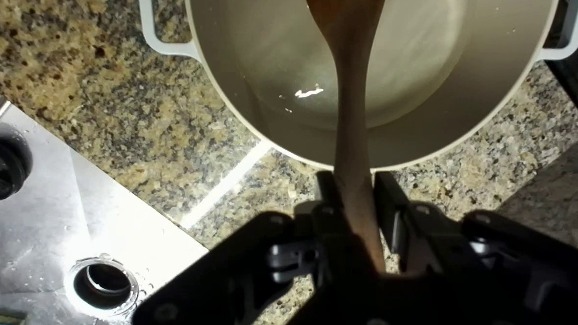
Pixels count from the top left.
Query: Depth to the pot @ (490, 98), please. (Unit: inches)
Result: Seen from the camera, the pot @ (490, 98) lies at a depth of 10.6 inches.
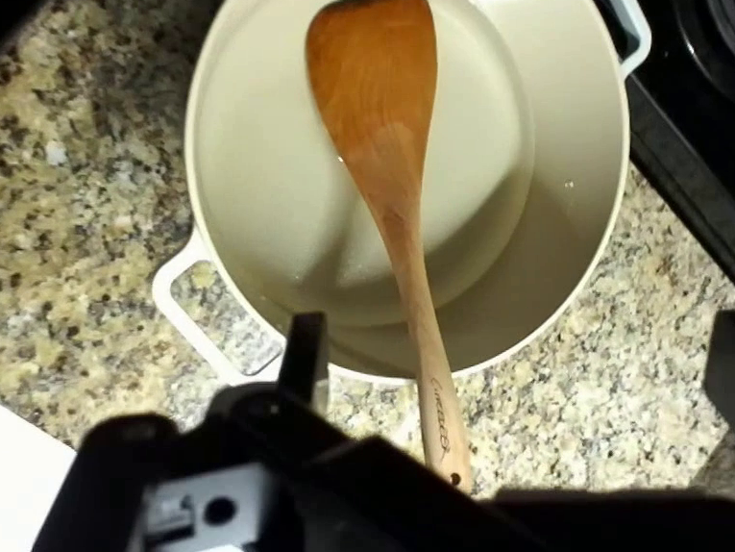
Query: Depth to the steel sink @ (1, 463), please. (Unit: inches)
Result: Seen from the camera, the steel sink @ (1, 463) lies at a depth of 22.2 inches.
